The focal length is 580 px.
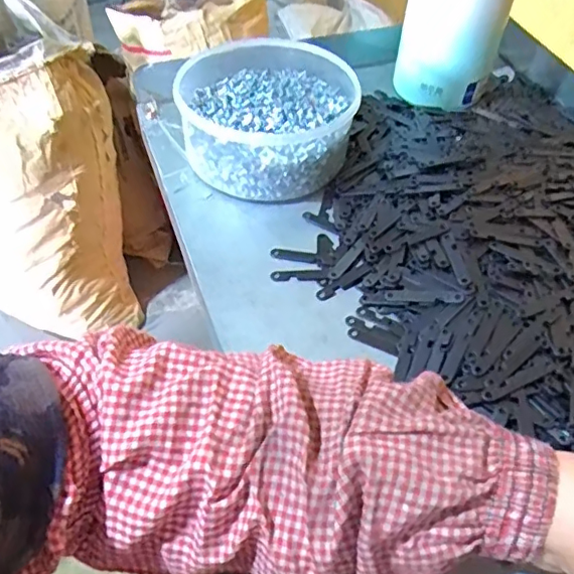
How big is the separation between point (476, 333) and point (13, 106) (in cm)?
101.2

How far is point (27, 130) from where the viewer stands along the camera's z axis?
108.2 centimetres

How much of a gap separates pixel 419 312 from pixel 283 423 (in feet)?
0.559

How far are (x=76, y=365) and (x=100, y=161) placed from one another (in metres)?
1.011

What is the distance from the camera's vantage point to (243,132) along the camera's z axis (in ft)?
1.552

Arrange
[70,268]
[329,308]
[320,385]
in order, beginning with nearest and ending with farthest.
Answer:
[320,385] → [329,308] → [70,268]

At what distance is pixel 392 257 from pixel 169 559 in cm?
25.2

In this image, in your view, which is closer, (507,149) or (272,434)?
(272,434)

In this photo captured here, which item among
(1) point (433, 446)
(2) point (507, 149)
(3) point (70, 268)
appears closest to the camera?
(1) point (433, 446)

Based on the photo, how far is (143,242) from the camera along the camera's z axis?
5.065 feet

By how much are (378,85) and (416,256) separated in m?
0.270

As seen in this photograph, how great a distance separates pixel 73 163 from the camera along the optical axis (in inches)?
45.00

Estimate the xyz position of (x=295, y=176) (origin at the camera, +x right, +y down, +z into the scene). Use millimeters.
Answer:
(7, -89, 466)

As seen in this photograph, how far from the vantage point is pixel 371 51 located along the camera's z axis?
615 mm

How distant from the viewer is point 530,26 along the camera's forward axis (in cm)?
157.7

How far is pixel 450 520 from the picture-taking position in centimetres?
24.7

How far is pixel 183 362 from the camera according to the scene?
285mm

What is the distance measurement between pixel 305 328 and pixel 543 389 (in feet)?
0.506

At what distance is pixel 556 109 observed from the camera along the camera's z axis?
1.834 feet

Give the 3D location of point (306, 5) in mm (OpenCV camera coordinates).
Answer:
(70, -1009, 2079)

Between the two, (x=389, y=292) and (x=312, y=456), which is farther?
(x=389, y=292)

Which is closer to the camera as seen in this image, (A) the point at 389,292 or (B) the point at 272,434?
(B) the point at 272,434

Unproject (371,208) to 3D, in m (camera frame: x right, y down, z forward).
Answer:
(0.067, -0.062, 0.462)
